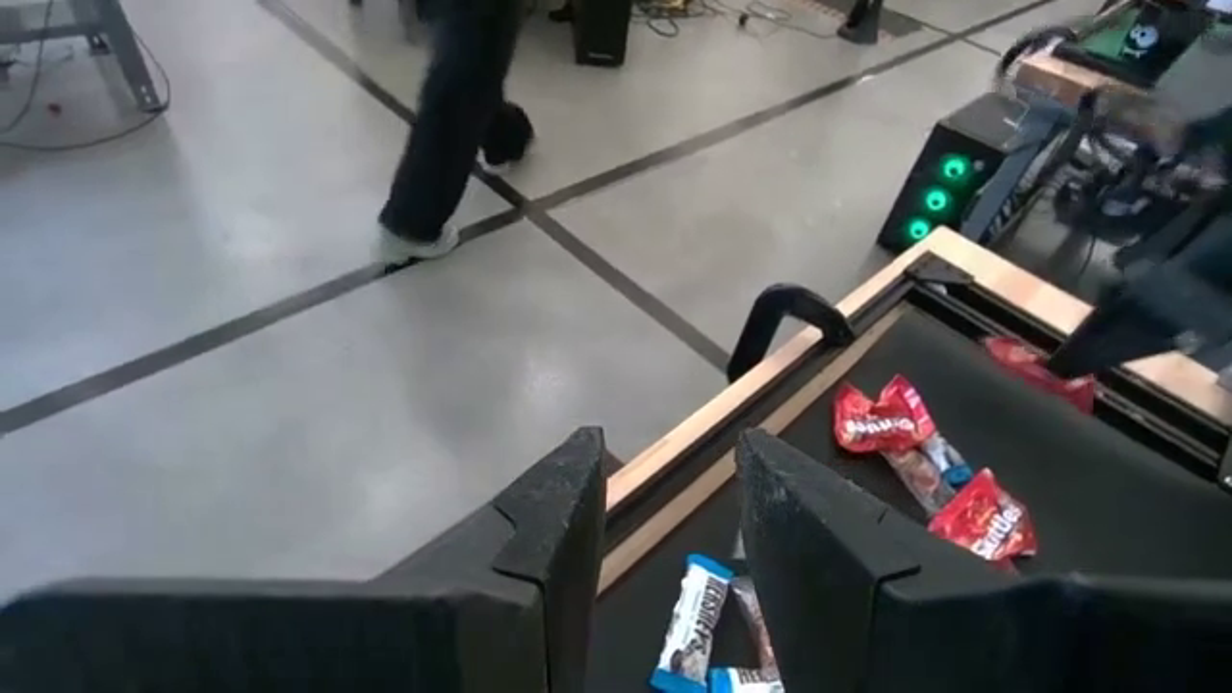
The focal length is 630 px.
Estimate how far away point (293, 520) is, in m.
1.323
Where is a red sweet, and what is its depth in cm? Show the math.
Location: (888, 424)
Opposite edges: (835, 423), (924, 409)
Size in the image = sqrt((924 - 835)^2 + (423 - 409)^2) = 90 px
True size ≈ 7.7 cm
Depth = focal length * true size / size in the image = 630 * 7.7 / 90 = 53.9 cm
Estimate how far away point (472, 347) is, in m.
1.736
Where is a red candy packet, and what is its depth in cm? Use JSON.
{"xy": [982, 520], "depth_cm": 47.5}
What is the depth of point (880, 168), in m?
2.811
